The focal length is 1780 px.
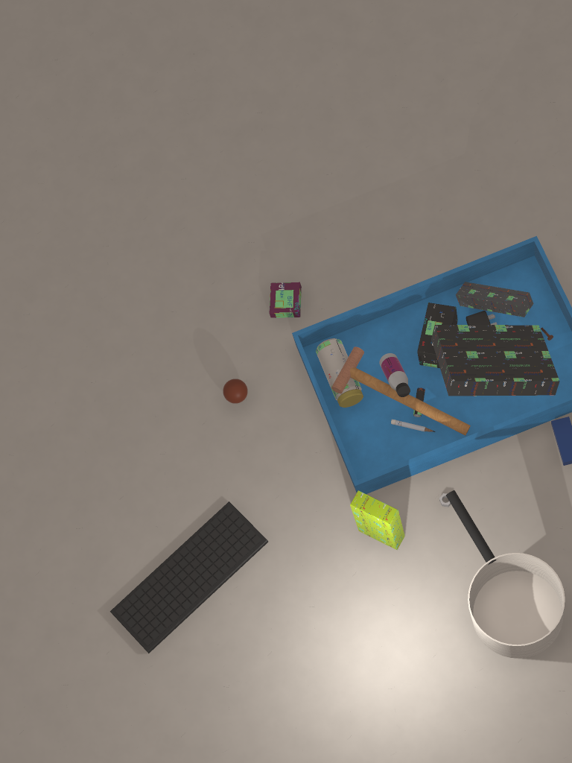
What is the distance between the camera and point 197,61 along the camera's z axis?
14.628 ft

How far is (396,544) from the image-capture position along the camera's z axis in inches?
152.01

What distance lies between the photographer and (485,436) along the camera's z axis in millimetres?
3899

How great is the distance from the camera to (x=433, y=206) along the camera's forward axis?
4207mm

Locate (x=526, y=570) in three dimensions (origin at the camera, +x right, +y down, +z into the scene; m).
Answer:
(0.515, 0.405, 3.819)

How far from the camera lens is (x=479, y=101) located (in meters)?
4.300

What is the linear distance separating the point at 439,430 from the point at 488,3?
113.7 centimetres

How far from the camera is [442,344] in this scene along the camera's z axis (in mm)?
3912

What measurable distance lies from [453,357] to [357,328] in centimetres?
30.8

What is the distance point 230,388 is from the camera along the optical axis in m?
4.037

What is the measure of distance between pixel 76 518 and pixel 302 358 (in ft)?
2.058

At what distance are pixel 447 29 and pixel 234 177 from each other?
0.648m

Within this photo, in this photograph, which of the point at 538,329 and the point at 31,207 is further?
the point at 31,207

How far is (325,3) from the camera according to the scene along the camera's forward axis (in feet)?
14.673

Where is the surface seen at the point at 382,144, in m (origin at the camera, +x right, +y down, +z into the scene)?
(0.233, -0.572, 4.292)
